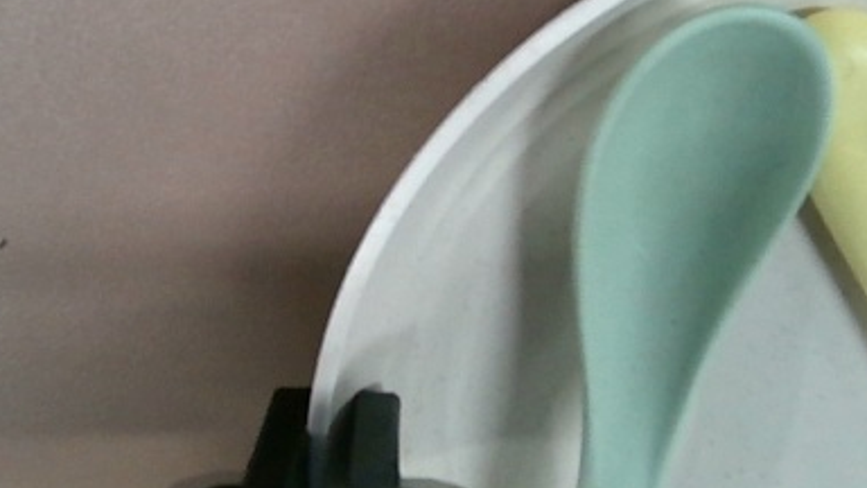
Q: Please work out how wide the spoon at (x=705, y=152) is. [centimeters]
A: 3.1 cm or so.
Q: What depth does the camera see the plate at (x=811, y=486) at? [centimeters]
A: Maybe 18.1 cm.
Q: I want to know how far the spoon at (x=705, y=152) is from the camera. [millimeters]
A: 145 mm or so.
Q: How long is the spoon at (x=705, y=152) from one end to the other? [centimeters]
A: It's 7.9 cm long.
